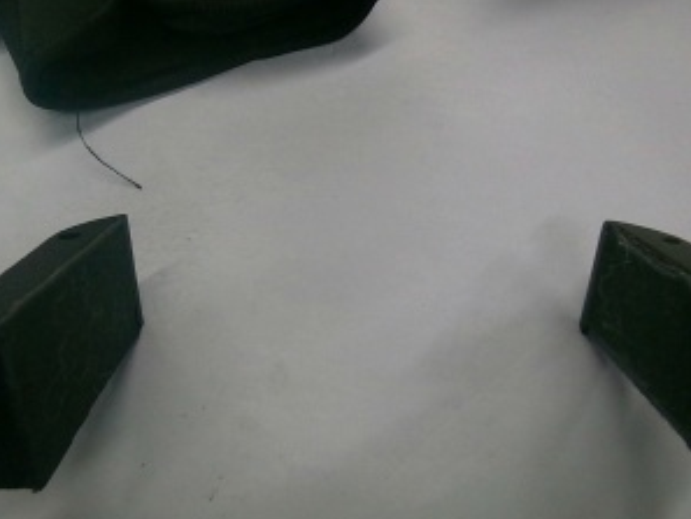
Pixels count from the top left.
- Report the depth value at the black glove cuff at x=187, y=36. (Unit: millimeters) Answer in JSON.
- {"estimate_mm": 123}
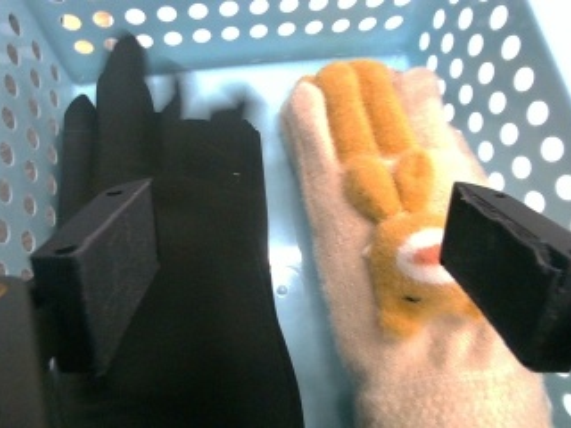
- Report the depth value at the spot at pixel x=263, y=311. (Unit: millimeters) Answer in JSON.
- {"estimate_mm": 172}
